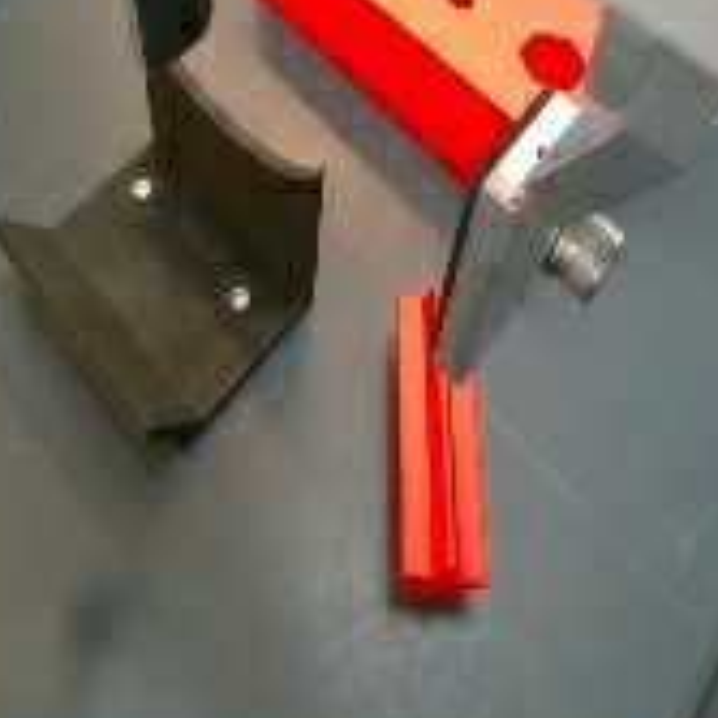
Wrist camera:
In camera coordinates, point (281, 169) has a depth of 12 inches.
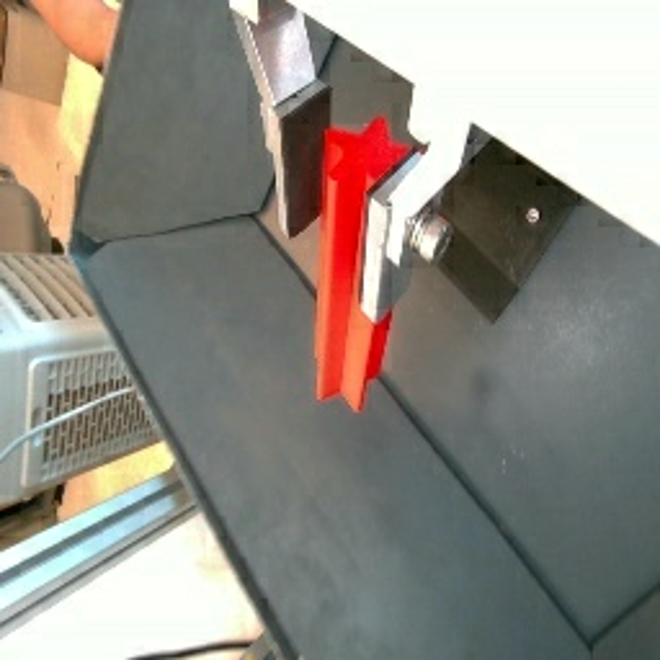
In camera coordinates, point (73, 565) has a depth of 14 inches.
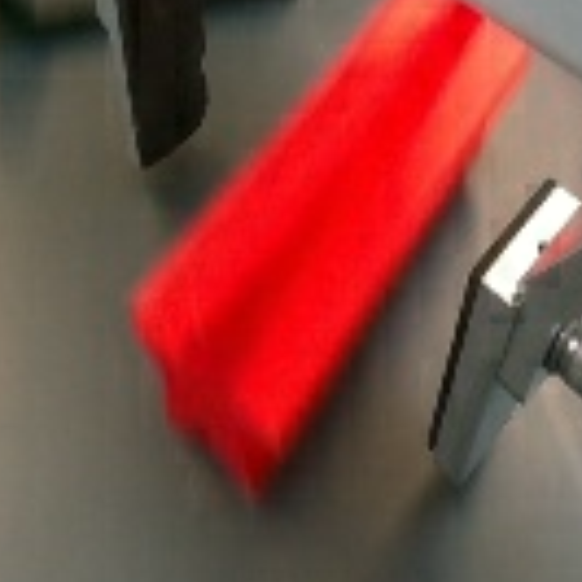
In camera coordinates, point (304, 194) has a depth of 5 inches.
